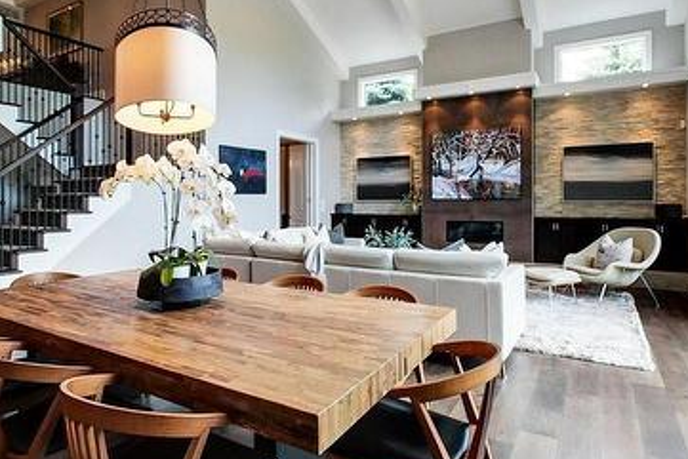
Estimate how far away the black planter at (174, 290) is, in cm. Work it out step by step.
Edge pixels: (137, 288), (223, 288)
Physical span ≈ 36.2 cm
Span in pixels = 223 − 137 = 86 px
Focal length ≈ 460 px
Distance = focal length × physical span / span in pixels = 460 × 36.2 / 86 = 193.6 cm
